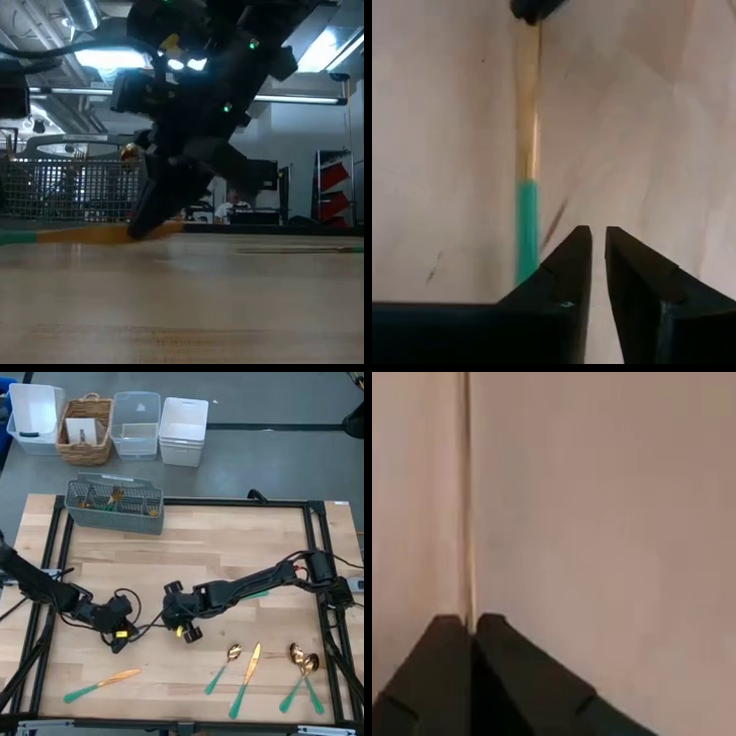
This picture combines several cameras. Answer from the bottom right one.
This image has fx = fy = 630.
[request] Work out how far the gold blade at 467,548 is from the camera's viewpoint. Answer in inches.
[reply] About 4.9 in
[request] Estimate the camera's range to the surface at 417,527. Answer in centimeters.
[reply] About 12.1 cm
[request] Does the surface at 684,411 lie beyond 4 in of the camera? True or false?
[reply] True
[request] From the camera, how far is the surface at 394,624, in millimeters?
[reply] About 117 mm
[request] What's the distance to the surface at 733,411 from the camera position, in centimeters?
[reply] About 16.0 cm
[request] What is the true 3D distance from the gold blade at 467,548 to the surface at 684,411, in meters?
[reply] About 0.063 m
